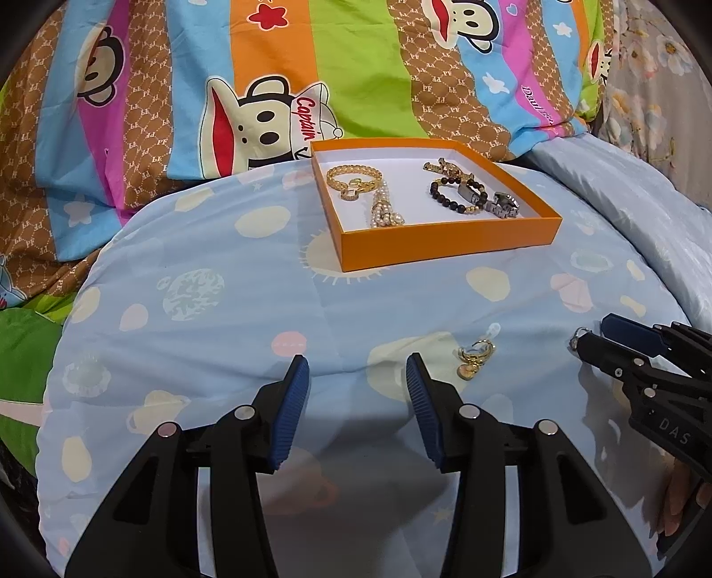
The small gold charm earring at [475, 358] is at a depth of 5.4 in.
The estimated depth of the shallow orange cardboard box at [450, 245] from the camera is 7.3 in.
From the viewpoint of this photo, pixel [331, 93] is 13.1 in away.
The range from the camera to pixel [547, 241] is 8.2 in.
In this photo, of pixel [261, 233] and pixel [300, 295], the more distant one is pixel [261, 233].
